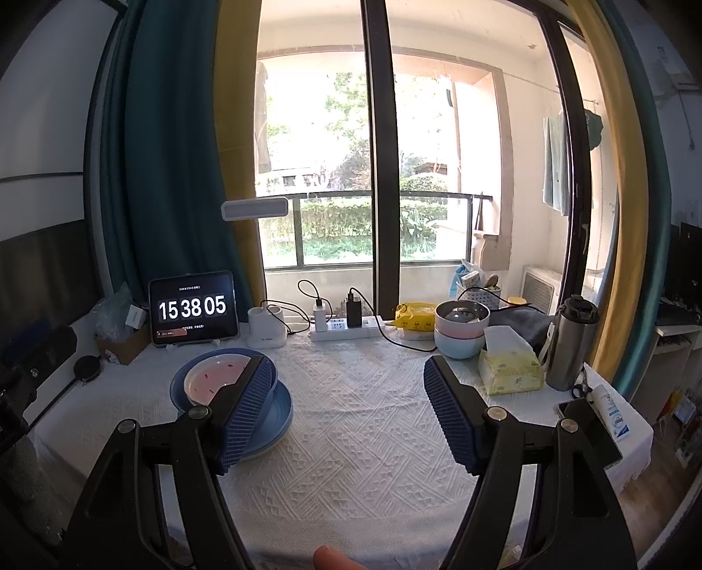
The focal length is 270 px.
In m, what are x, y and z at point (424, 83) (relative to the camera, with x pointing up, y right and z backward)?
(1.798, 0.685, -1.816)

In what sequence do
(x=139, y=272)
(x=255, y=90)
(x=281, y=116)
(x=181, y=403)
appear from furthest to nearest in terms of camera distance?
(x=281, y=116) → (x=139, y=272) → (x=255, y=90) → (x=181, y=403)

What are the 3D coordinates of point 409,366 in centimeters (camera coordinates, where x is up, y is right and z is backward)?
(-16.7, 13.0, -53.9)

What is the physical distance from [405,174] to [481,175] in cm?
75.0

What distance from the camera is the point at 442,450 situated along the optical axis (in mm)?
319

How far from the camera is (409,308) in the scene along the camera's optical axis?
66.1 cm

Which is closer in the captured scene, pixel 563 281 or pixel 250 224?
pixel 250 224

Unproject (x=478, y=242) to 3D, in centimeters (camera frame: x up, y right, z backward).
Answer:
(40.1, 118.6, -222.2)

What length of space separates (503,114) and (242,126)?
234.5 centimetres

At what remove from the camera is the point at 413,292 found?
227.8cm

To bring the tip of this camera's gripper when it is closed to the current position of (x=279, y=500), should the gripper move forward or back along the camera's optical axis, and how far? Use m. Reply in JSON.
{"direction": "forward", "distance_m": 0.122}

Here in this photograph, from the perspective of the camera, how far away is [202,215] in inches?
23.56

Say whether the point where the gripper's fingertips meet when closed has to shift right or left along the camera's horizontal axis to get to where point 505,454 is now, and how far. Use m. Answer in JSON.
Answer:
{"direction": "right", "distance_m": 0.044}

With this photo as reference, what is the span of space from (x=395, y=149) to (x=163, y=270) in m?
0.738

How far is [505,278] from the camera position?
7.321 ft

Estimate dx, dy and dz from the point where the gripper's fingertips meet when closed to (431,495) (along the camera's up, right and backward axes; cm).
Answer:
(-22.4, 10.4, -12.1)

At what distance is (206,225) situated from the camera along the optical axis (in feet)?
2.004

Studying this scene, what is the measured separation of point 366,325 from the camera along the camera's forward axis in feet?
2.212

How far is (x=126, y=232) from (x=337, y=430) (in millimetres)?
763

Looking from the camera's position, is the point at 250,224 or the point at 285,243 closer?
the point at 250,224

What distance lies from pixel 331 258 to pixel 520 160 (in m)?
1.960

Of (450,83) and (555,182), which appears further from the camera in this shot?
(450,83)

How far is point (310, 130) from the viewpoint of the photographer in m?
1.415

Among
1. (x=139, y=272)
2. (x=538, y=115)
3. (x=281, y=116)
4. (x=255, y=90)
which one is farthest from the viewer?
(x=538, y=115)

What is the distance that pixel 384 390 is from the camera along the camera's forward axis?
0.471 m

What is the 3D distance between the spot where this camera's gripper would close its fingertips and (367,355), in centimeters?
47.7

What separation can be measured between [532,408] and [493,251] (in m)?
2.124
